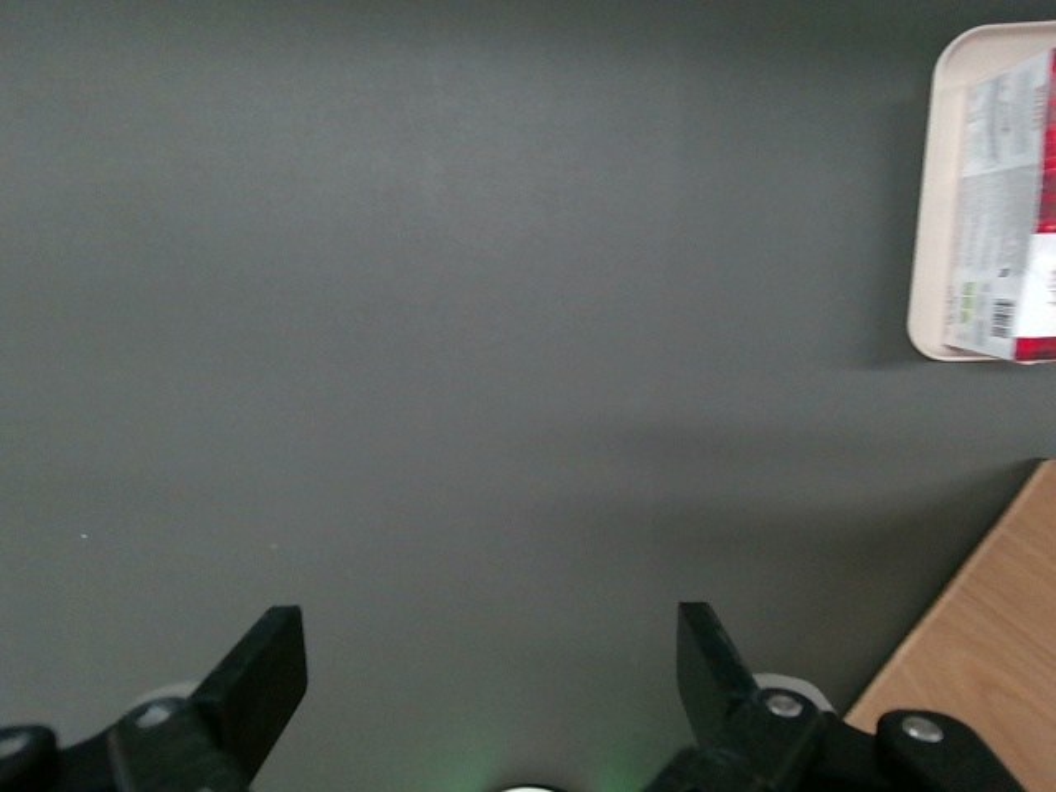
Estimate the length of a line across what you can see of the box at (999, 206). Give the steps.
Actual span ≈ 21.6 cm
Edges: (999, 71), (999, 357)
Apparent span = 357 − 71 = 286 px
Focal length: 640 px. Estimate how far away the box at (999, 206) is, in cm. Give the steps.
Depth = focal length × actual span ÷ apparent span = 640 × 21.6 ÷ 286 = 48.3 cm
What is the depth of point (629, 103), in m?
0.539
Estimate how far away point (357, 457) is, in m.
0.635
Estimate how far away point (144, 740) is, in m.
0.097
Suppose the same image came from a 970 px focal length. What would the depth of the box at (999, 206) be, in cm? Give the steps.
Depth = focal length × actual span ÷ apparent span = 970 × 21.6 ÷ 286 = 73.3 cm
